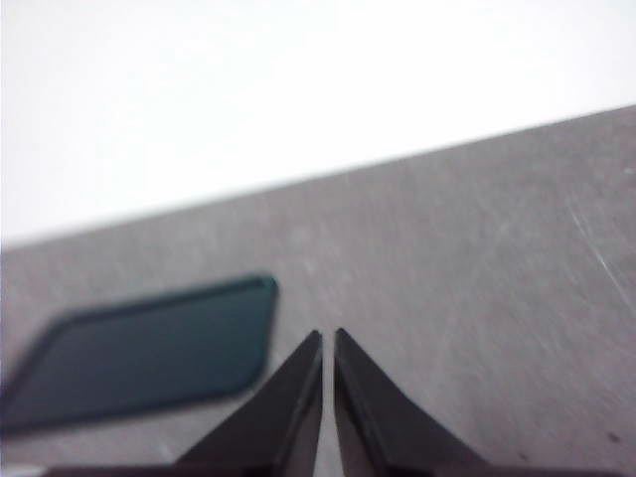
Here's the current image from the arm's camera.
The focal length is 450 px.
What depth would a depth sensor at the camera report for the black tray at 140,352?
422 mm

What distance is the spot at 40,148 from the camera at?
714 mm

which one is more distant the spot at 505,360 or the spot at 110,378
the spot at 110,378

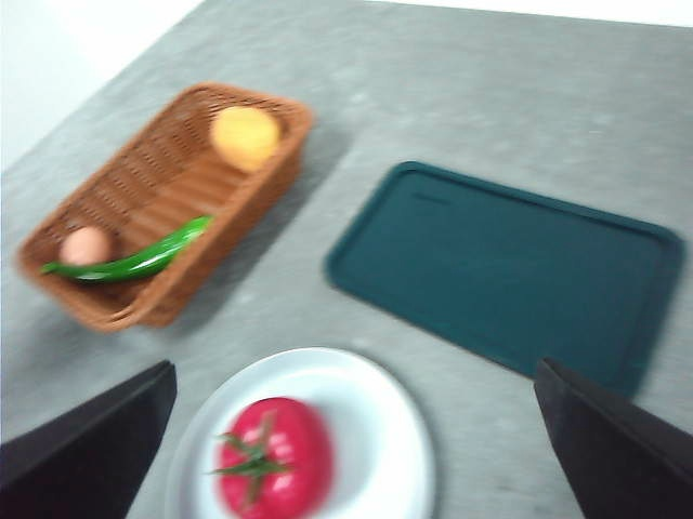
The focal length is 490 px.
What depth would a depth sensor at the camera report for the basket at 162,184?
564 mm

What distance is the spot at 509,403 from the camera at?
347 mm

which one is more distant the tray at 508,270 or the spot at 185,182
the spot at 185,182

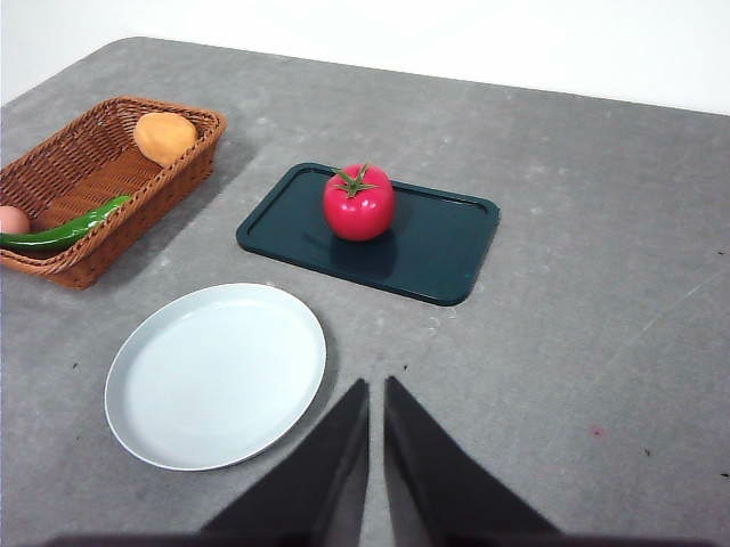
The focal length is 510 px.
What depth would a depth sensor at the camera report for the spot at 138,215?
554 mm

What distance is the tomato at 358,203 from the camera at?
513 mm

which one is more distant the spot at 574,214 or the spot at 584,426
the spot at 574,214

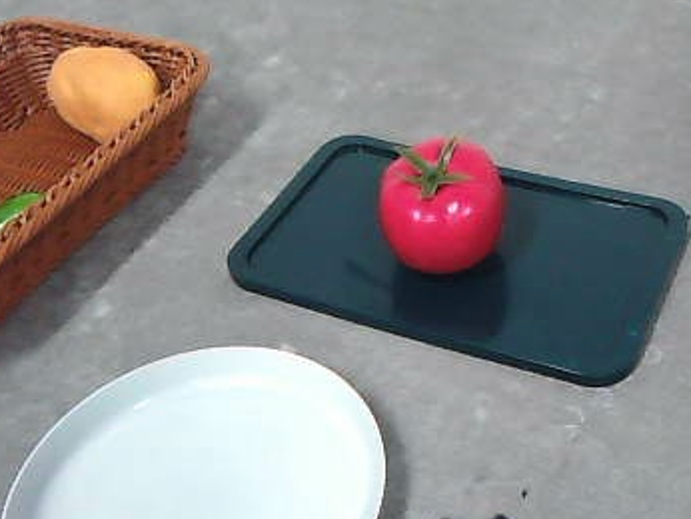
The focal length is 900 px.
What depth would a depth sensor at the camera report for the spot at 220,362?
513 mm

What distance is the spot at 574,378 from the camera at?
478 mm

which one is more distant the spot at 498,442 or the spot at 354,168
the spot at 354,168

